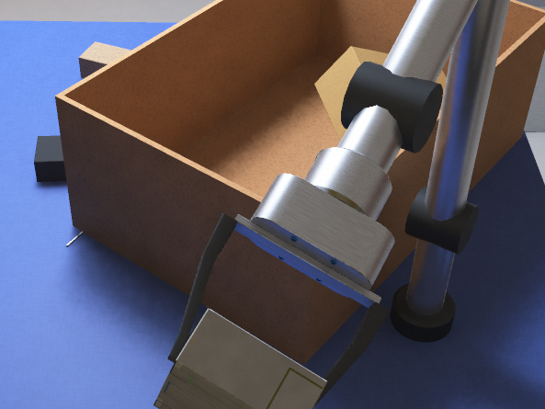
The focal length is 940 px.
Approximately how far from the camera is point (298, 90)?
62.48 inches

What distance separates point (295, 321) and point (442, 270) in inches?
7.21

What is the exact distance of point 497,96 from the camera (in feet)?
4.321

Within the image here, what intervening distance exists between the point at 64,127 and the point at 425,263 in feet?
1.587

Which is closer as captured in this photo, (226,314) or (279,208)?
(279,208)

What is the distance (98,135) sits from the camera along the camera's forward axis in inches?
45.51

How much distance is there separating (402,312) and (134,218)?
1.178 feet

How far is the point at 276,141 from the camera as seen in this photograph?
1.477 metres

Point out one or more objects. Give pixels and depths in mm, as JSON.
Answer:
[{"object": "box", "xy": [238, 387], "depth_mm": 588}]

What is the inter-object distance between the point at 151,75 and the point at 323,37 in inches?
17.46

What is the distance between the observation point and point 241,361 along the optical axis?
1.949 feet

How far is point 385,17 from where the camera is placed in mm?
1544

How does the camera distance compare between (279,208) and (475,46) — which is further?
(475,46)

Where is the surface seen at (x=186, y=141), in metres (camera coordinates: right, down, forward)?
(-0.134, -0.098, 1.448)

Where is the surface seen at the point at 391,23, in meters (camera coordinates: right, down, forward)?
(0.193, -0.296, 1.544)

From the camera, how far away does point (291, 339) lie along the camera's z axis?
112.8 cm

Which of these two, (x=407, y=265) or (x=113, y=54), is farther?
(x=113, y=54)

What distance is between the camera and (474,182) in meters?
1.406
